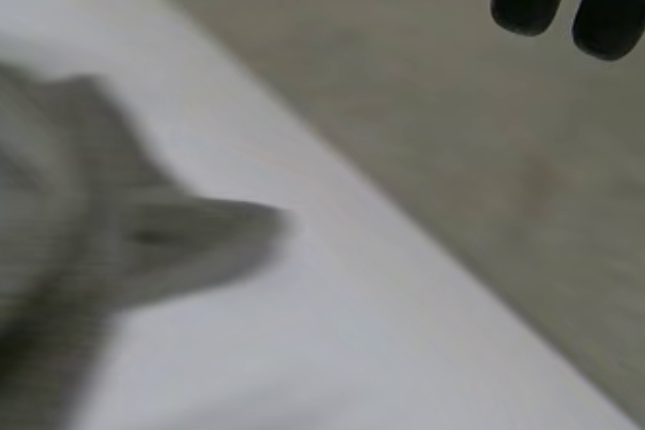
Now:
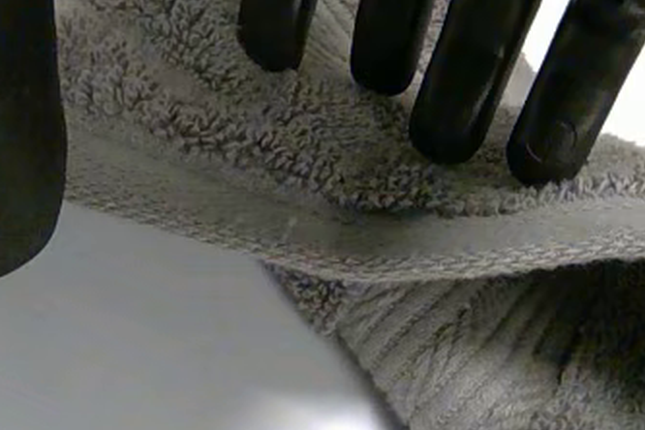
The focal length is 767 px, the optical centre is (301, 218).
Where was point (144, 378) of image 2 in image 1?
out of view
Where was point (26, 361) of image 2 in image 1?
out of view
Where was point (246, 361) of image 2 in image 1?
out of view
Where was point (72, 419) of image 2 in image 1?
out of view
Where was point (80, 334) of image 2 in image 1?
out of view
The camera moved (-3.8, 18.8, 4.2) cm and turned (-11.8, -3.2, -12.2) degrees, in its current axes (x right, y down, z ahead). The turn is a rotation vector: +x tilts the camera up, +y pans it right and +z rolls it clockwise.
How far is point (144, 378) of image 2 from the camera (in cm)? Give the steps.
In image 1: out of view, so can't triangulate
Depth ≈ 11.1 cm
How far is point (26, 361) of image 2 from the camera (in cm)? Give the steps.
In image 1: out of view, so can't triangulate
Depth ≈ 10.1 cm
